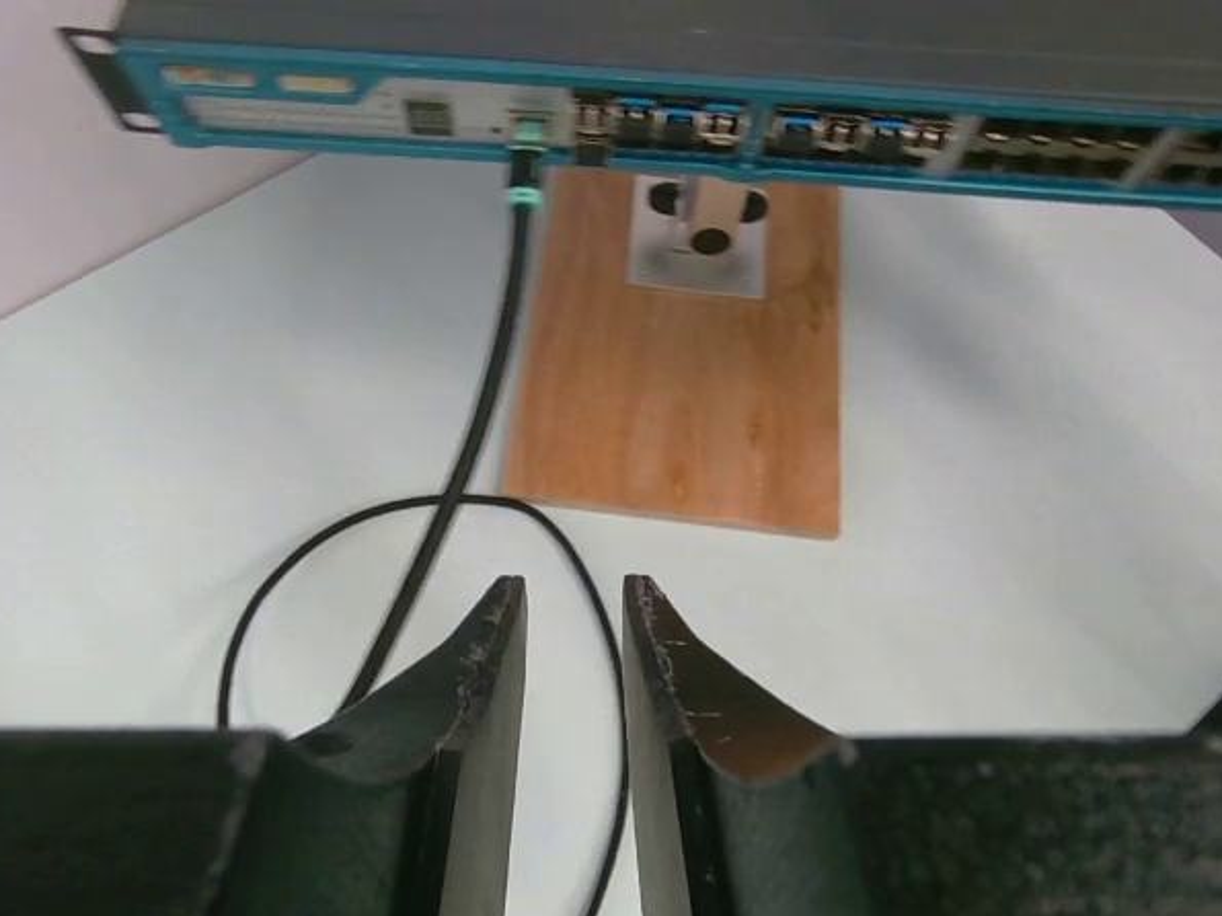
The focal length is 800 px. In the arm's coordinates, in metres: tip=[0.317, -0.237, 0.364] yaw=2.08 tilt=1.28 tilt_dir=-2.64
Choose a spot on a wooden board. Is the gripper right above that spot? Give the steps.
Wooden board: pixel (682, 405)
Going straight down, the gripper lands at: (560, 758)
Error right in the image ≈ 0.082 m
Error up in the image ≈ 0.228 m
Image right, in the arm's axes = (cos(yaw), sin(yaw)) = (cos(2.08), sin(2.08)) = (-0.487, 0.873)
Image up, in the arm's axes = (-sin(yaw), cos(yaw)) = (-0.873, -0.487)
Move = error right · image right + error up · image up = 0.082 · (-0.487, 0.873) + 0.228 · (-0.873, -0.487) = (-0.239, -0.039) m
Target = tip + move = (0.317, -0.237) + (-0.239, -0.039) = (0.078, -0.276) m
Length of the move = √((-0.239)² + (-0.039)²) = 0.242 m
Lined up (within 0.02 m)? 0.242 ≥ 0.02, so no
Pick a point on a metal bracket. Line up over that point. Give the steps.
Metal bracket: pixel (93, 50)
Going straight down, the gripper lands at: (560, 758)
Error right in the image ≈ -0.155 m
Error up in the image ≈ 0.193 m
Image right, in the arm's axes = (cos(yaw), sin(yaw)) = (cos(2.08), sin(2.08)) = (-0.487, 0.873)
Image up, in the arm's axes = (-sin(yaw), cos(yaw)) = (-0.873, -0.487)
Move = error right · image right + error up · image up = -0.155 · (-0.487, 0.873) + 0.193 · (-0.873, -0.487) = (-0.093, -0.229) m
Target = tip + move = (0.317, -0.237) + (-0.093, -0.229) = (0.224, -0.466) m
Length of the move = √((-0.093)² + (-0.229)²) = 0.247 m
Lined up before the move (within 0.02 m)? 0.247 ≥ 0.02, so no
